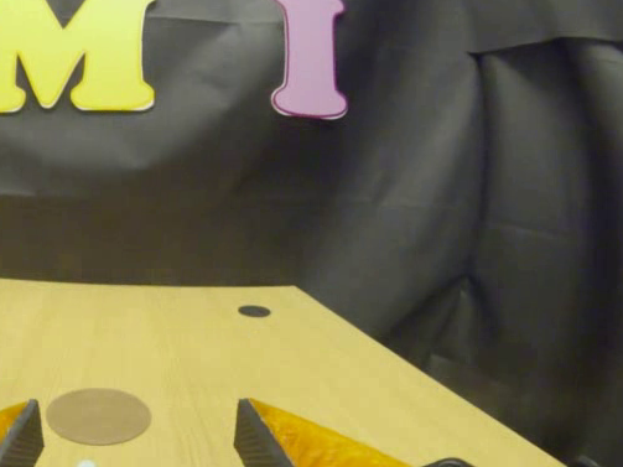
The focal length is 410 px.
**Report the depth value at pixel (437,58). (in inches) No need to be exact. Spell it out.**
thirty-two inches

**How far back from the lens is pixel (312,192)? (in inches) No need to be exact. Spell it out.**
thirty inches

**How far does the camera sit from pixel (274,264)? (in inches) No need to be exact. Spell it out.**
thirty inches

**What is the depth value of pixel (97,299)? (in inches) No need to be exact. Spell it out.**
twenty-two inches

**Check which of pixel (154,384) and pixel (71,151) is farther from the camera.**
pixel (71,151)

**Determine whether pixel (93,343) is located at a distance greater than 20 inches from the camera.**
no

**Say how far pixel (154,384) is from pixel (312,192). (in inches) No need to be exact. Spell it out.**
twenty inches

